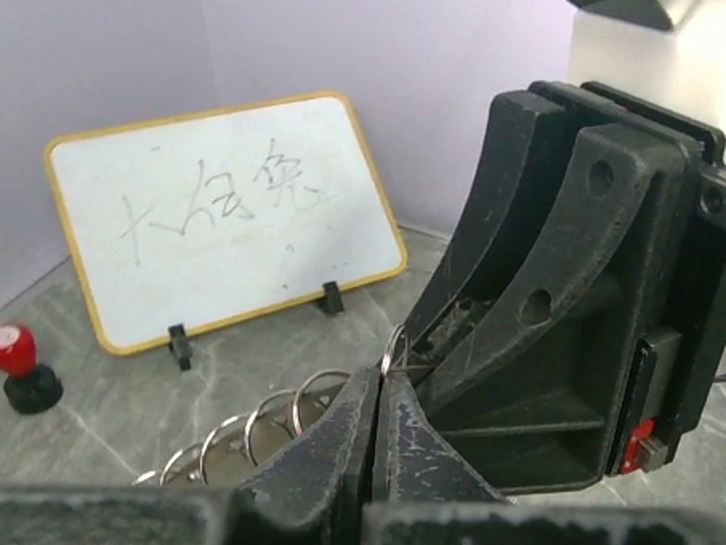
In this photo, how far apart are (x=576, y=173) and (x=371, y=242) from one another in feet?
1.648

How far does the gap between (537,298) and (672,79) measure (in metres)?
0.060

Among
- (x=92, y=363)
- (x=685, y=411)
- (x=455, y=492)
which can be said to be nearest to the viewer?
(x=455, y=492)

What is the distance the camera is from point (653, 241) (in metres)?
0.135

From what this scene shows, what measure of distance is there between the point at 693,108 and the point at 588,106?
0.024 m

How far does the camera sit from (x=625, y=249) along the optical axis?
0.463 feet

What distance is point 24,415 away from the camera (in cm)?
53.6

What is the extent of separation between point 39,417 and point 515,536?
58.4cm

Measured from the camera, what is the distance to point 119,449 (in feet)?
1.674

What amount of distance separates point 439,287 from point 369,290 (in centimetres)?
48.0

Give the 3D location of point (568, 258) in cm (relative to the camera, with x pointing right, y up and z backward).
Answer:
(4.7, 0.3, -14.1)

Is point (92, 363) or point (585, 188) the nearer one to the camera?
point (585, 188)

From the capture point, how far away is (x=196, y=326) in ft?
1.887

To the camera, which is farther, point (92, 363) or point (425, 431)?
point (92, 363)

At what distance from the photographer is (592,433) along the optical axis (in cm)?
16.6

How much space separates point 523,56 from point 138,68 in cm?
41.1

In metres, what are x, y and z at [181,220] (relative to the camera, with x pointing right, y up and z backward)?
(-0.168, 0.048, -0.603)

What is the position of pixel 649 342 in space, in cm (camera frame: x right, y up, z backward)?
(7.1, -1.7, -15.0)

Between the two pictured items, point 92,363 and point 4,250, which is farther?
point 4,250

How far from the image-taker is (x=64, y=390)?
55.7cm

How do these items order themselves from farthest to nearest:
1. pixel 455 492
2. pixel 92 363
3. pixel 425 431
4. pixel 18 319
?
pixel 18 319 → pixel 92 363 → pixel 425 431 → pixel 455 492

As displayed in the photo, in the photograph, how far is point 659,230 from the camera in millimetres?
134

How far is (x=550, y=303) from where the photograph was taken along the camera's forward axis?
5.85 inches
